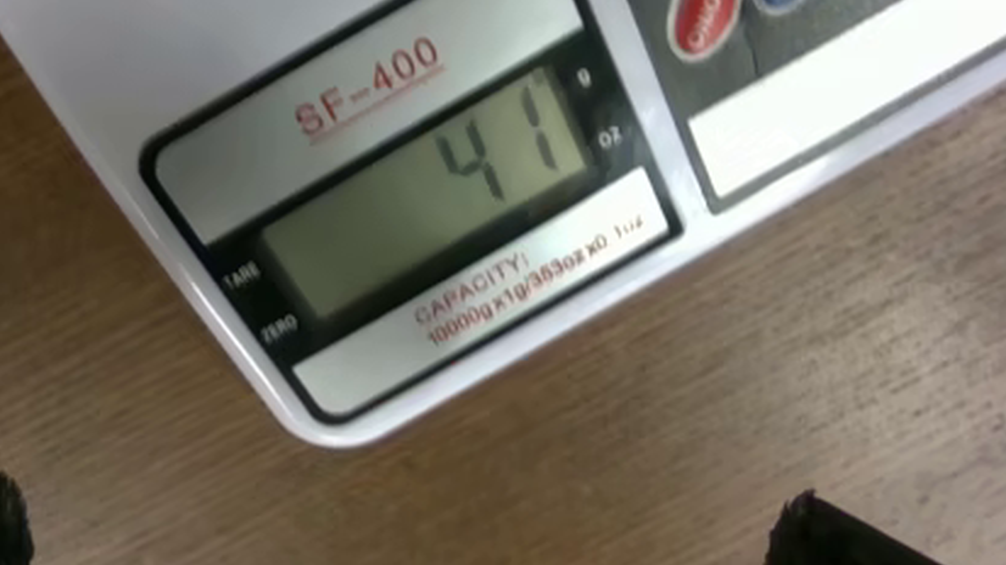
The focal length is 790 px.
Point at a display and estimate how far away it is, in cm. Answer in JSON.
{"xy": [473, 169], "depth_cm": 12.1}
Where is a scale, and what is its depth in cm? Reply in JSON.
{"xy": [451, 57], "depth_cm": 11.4}
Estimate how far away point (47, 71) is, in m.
0.11
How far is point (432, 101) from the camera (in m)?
0.12
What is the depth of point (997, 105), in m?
0.15
